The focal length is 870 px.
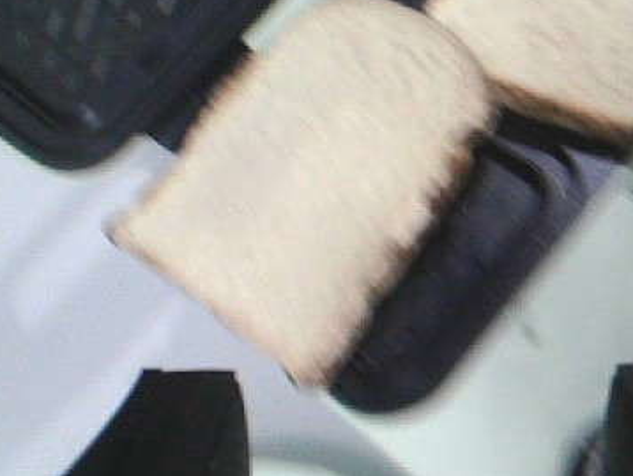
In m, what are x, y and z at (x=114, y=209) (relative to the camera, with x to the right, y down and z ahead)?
(-0.098, -0.014, 0.439)

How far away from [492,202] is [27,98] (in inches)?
6.69

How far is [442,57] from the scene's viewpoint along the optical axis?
314 mm

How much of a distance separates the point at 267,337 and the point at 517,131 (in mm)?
122

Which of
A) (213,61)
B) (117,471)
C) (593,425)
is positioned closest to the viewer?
(117,471)

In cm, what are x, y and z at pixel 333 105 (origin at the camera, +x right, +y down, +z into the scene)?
(0.6, -5.0, 32.6)

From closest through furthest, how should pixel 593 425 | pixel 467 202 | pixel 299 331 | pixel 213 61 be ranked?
pixel 593 425, pixel 299 331, pixel 467 202, pixel 213 61

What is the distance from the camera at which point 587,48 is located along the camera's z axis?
314 mm

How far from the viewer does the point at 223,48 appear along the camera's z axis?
0.358 m

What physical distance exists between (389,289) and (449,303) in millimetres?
25

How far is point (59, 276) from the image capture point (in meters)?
0.435

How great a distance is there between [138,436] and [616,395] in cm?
5.7

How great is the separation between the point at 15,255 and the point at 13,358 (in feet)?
0.170

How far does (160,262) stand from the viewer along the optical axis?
1.103 ft

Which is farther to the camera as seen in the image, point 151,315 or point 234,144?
point 151,315

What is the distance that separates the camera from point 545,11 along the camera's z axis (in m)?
0.327

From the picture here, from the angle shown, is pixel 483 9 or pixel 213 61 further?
pixel 213 61

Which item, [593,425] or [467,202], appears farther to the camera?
[467,202]

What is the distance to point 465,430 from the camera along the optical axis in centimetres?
29.2

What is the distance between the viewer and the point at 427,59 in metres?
0.317

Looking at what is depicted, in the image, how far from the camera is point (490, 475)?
0.284m

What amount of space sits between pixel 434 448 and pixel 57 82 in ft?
0.600

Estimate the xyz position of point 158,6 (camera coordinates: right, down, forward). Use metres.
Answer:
(-0.058, -0.086, 0.327)
